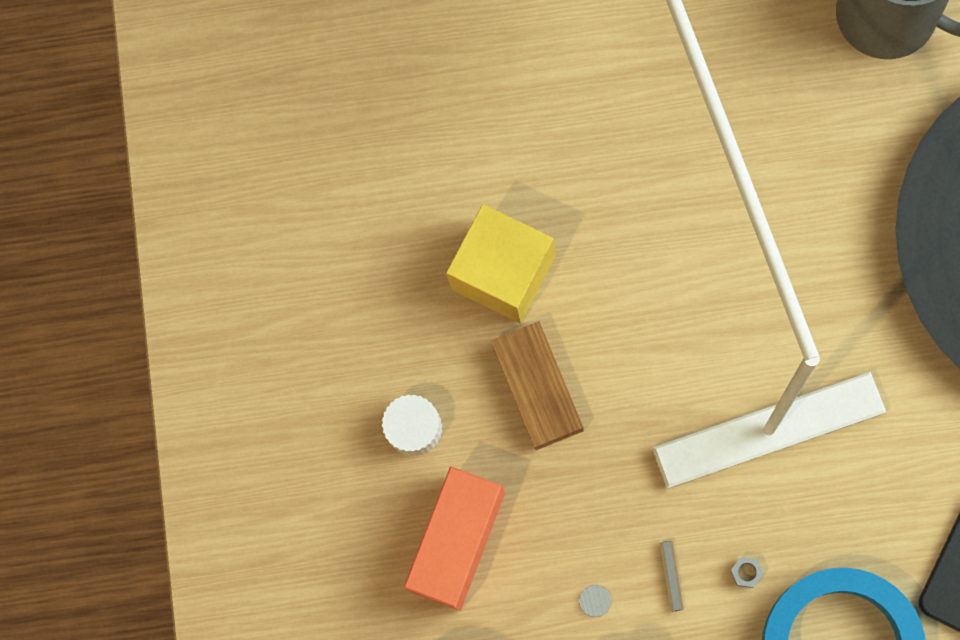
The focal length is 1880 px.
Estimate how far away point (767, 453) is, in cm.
129.7
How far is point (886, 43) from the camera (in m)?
1.327
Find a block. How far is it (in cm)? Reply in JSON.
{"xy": [455, 538], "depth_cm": 126.0}
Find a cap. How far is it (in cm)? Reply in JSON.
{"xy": [412, 425], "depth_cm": 130.0}
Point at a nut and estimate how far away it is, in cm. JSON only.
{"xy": [751, 563], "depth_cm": 128.3}
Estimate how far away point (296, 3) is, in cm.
139.6
